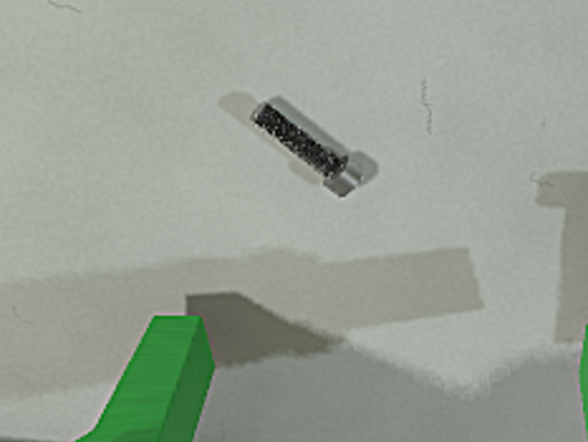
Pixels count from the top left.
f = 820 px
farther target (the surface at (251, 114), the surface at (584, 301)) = the surface at (584, 301)
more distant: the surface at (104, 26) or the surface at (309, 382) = the surface at (309, 382)
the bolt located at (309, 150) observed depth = 5.1 inches
